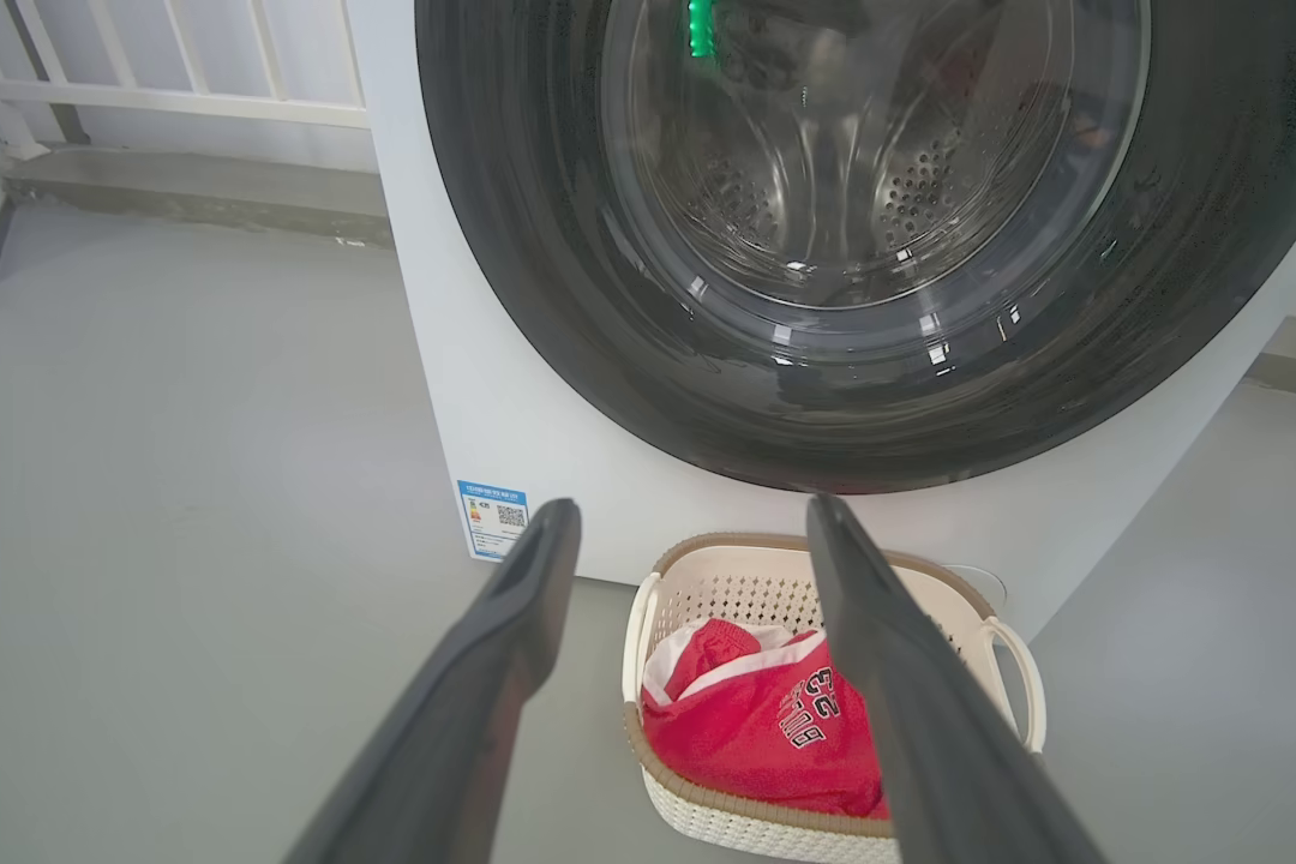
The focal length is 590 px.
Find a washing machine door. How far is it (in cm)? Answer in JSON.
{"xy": [523, 240], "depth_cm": 37.5}
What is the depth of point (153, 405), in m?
0.823
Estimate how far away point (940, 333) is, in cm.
41.8
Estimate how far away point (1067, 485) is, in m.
0.460
